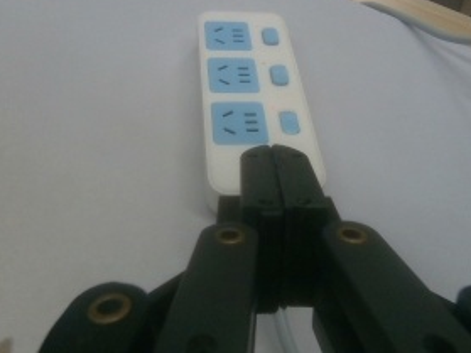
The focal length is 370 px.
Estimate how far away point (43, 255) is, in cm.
20.1
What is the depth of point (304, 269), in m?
0.08
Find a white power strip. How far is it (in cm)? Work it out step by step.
Position in the image: (257, 112)
Endpoints: (204, 111), (305, 105)
Span in pixels = sqrt((305 - 204)**2 + (111 - 105)**2) = 101 px
Real span ~ 6.8 cm
Distance = focal length * real span / span in pixels = 370 * 6.8 / 101 = 24.9 cm
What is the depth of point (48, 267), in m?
0.20
